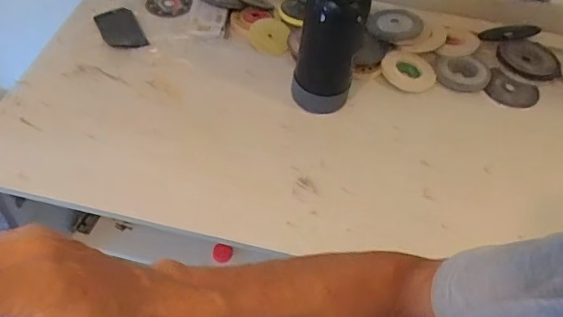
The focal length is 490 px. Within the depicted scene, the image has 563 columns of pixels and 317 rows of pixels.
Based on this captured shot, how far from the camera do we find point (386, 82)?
0.876 metres

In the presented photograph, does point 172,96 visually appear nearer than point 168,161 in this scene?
No

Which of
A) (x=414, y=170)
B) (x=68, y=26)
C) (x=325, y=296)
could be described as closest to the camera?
(x=325, y=296)

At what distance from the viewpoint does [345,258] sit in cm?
39.8

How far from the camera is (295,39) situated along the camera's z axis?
0.898m

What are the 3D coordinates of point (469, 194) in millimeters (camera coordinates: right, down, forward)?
(278, 53, 741)

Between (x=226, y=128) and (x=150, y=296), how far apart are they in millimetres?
522

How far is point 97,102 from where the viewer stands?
0.776 m

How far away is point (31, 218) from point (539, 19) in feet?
3.487

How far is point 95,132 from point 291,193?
0.314 meters

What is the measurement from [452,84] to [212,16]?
0.452 meters

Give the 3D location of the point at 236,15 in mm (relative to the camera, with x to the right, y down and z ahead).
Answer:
(-86, -271, 926)

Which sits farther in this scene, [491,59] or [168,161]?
[491,59]

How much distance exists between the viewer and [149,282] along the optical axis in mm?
285

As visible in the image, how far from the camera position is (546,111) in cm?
88.3

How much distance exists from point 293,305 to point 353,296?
51 mm

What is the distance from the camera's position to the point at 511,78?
924 mm

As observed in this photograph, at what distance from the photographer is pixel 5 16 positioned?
1.298m

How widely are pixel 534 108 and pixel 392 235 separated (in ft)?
1.336

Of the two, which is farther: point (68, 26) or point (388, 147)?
point (68, 26)

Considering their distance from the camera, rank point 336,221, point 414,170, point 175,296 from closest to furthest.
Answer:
point 175,296, point 336,221, point 414,170

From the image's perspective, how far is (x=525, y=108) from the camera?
882 mm

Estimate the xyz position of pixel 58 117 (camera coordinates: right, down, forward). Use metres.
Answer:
(-0.347, -0.064, 0.753)
